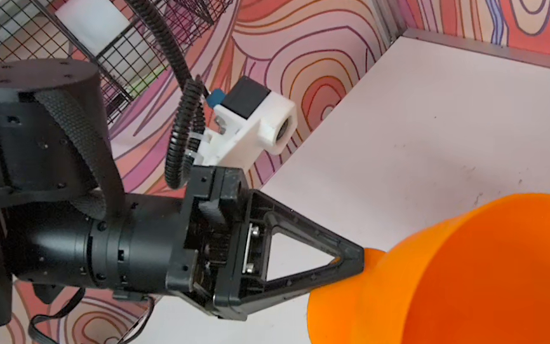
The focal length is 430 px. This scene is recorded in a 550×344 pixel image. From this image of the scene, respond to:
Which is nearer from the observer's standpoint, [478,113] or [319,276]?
[319,276]

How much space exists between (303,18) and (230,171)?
0.522 meters

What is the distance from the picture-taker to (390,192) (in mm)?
547

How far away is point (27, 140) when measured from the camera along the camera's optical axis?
0.739 feet

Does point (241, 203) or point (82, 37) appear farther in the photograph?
point (82, 37)

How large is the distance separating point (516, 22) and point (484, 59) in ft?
0.200

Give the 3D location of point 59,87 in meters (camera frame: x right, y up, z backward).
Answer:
(-0.102, 0.038, -0.221)

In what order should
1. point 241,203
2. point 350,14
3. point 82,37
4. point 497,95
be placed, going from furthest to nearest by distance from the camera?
point 350,14
point 497,95
point 82,37
point 241,203

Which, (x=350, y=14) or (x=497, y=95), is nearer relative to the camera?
(x=497, y=95)

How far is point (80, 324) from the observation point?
2.273 ft

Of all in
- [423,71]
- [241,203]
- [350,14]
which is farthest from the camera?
[350,14]

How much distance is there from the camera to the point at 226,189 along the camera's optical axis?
238mm

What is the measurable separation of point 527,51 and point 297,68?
1.183ft

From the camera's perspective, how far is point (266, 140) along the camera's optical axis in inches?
11.55

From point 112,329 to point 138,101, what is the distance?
0.348 meters

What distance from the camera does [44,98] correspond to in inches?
8.57

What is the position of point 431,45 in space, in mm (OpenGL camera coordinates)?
(262, 197, -682)

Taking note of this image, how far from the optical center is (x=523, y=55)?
57.8 centimetres

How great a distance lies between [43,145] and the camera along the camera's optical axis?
229 mm

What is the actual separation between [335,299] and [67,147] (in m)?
0.165

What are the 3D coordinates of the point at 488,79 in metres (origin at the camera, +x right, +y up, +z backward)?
(0.302, 0.122, -0.570)

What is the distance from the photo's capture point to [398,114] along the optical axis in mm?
627

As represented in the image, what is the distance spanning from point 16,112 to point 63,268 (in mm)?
85
